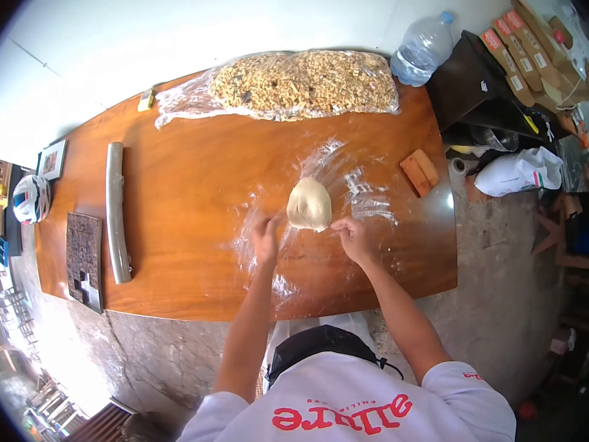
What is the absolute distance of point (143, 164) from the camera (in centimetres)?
66.7

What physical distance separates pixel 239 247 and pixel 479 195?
1780mm

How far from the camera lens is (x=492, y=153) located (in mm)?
1154

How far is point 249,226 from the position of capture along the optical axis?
2.165 feet

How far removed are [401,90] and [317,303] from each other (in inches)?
30.94

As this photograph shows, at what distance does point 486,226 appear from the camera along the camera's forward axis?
54.01 inches

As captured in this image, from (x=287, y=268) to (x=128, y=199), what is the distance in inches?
24.84

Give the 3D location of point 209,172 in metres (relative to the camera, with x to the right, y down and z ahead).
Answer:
(-0.271, -0.153, 0.676)

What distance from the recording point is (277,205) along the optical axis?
66.4cm

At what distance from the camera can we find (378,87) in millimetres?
629

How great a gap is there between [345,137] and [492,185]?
146.9 centimetres

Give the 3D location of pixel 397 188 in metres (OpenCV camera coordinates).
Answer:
(0.325, -0.104, 0.658)

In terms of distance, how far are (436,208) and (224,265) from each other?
2.338 feet

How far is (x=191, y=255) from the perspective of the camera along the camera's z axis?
2.176 feet

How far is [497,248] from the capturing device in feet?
4.493

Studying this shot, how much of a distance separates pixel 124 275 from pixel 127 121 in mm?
610

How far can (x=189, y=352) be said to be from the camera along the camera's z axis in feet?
4.691

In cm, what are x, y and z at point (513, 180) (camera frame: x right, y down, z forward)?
(140.9, -25.9, 92.7)
